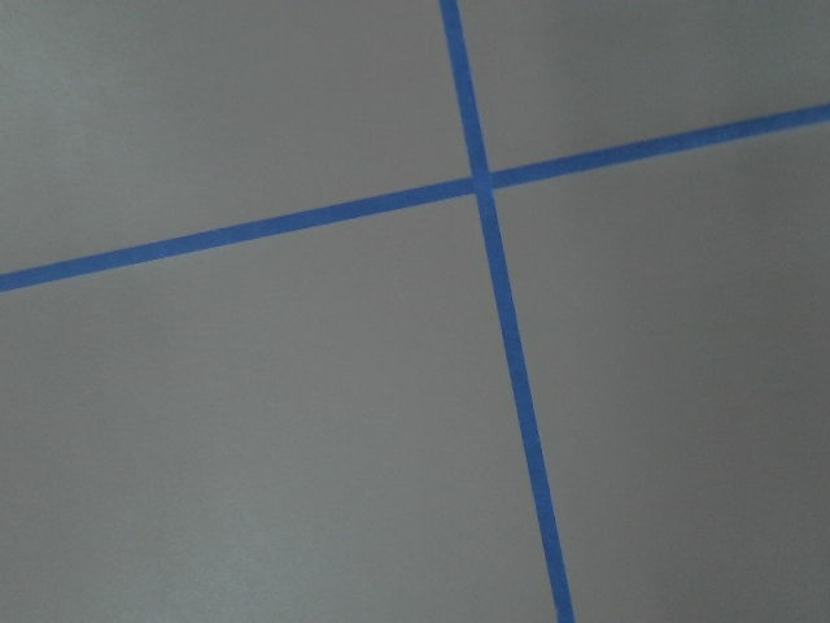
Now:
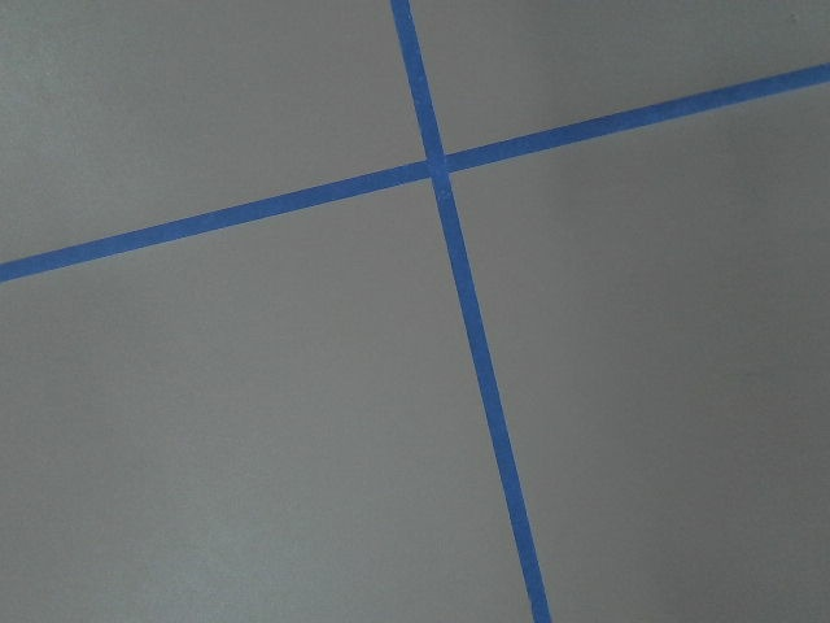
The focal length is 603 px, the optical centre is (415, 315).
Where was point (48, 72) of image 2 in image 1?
[111, 79]
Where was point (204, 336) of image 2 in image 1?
[248, 339]
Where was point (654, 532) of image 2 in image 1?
[680, 547]
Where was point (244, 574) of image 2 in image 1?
[276, 574]
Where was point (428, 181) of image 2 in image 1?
[472, 196]
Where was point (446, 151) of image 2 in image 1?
[491, 168]
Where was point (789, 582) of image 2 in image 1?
[810, 600]
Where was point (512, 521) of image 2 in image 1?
[542, 530]
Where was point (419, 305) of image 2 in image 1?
[459, 316]
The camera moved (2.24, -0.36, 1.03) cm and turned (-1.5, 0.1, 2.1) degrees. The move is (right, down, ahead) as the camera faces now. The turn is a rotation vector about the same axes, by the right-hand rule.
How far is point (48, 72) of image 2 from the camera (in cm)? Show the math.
In image 1: (111, 79)
Lens distortion: small
Without the rotation = (111, 79) rotated by (1.5, -0.1, -2.1) degrees = (98, 72)
Parallax in x = 98 − 48 = 50 px
Pixels from centre = 98 − 415 = -317 px
Depth = (focal length × move right − pixels from centre × move ahead) ÷ parallax = (603 × 2.24 − (-317) × 1.03) ÷ 50 = (1350.72 − (-326.51)) ÷ 50 = 1677.23 ÷ 50 = 33.5 cm
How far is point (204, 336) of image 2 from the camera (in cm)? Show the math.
In image 1: (248, 339)
Lens distortion: small
Without the rotation = (248, 339) rotated by (1.5, -0.1, -2.1) degrees = (248, 329)
Parallax in x = 248 − 204 = 44 px
Pixels from centre = 248 − 415 = -167 px
Depth = (focal length × move right − pixels from centre × move ahead) ÷ parallax = (603 × 2.24 − (-167) × 1.03) ÷ 44 = (1350.72 − (-172.01)) ÷ 44 = 1522.73 ÷ 44 = 34.6 cm
